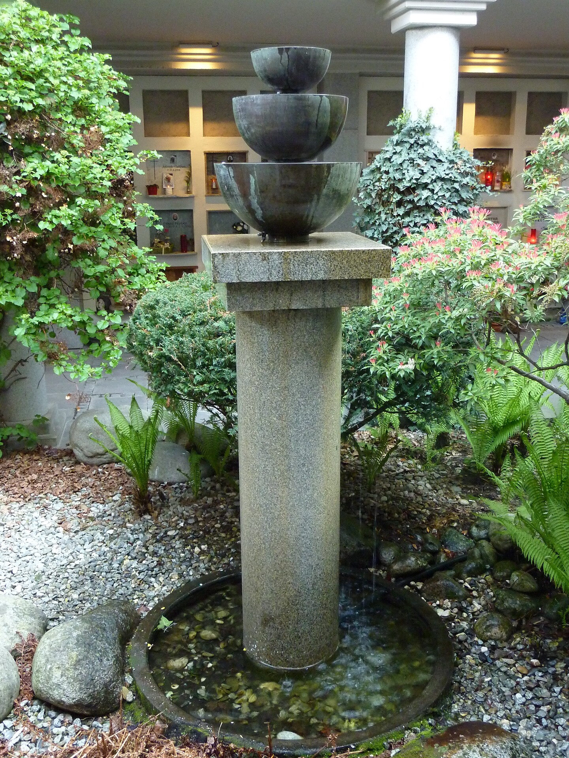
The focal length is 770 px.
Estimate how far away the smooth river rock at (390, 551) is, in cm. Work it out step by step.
Endpoints: (387, 541), (387, 566)
Actual span ~ 9.5 cm
Span in pixels = 566 - 541 = 25 px
Depth = focal length * actual span / span in pixels = 770 * 9.5 / 25 = 292.6 cm
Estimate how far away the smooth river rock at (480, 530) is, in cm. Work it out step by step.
Endpoints: (479, 519), (479, 540)
Actual span ~ 8.4 cm
Span in pixels = 540 - 519 = 21 px
Depth = focal length * actual span / span in pixels = 770 * 8.4 / 21 = 308.0 cm
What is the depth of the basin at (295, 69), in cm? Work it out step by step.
Endpoints: (251, 61), (329, 61)
Actual span ~ 21.0 cm
Span in pixels = 329 - 251 = 78 px
Depth = focal length * actual span / span in pixels = 770 * 21.0 / 78 = 207.3 cm
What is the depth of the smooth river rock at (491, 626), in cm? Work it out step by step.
Endpoints: (474, 626), (512, 626)
Actual span ~ 13.4 cm
Span in pixels = 512 - 474 = 38 px
Depth = focal length * actual span / span in pixels = 770 * 13.4 / 38 = 271.5 cm
